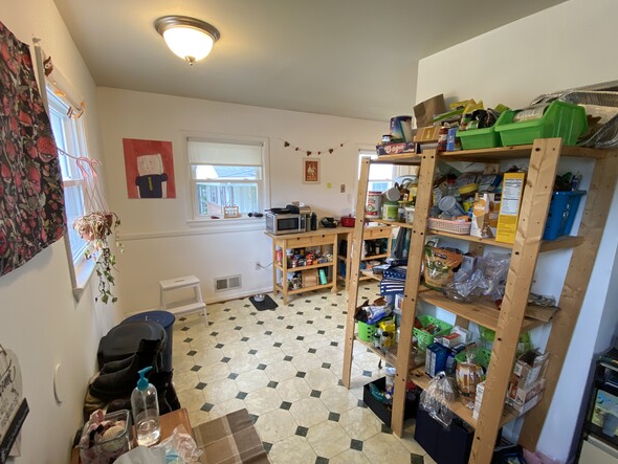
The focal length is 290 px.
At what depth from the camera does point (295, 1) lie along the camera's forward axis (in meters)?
1.41

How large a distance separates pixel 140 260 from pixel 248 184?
150cm

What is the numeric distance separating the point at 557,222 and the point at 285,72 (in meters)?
2.12

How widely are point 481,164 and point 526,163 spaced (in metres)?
0.27

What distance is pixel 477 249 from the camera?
1.72 metres

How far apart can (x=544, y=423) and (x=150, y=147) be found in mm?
3806

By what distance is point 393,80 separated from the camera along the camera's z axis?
8.25 ft

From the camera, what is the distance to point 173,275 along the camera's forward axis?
3407mm

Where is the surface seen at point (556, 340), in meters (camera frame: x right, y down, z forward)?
(1.21, 0.53, 1.39)

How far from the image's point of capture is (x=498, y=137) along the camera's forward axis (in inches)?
48.9

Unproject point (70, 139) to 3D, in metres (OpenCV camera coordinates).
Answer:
(-1.54, -0.59, 1.92)

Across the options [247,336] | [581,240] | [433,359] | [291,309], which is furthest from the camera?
[291,309]

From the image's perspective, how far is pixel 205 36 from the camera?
166 cm

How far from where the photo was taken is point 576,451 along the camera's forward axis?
1.36 meters

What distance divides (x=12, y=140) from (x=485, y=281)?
1.96m

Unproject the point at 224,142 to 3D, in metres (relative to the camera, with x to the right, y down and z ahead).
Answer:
(-0.99, -1.05, 3.49)

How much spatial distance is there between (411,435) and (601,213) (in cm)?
160

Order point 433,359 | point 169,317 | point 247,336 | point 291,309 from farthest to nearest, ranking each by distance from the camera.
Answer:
point 291,309
point 247,336
point 169,317
point 433,359

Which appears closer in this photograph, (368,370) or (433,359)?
(433,359)

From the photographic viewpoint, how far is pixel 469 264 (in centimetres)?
159

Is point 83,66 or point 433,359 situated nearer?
point 433,359

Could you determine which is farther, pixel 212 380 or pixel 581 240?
pixel 212 380

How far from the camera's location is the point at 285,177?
12.8 feet
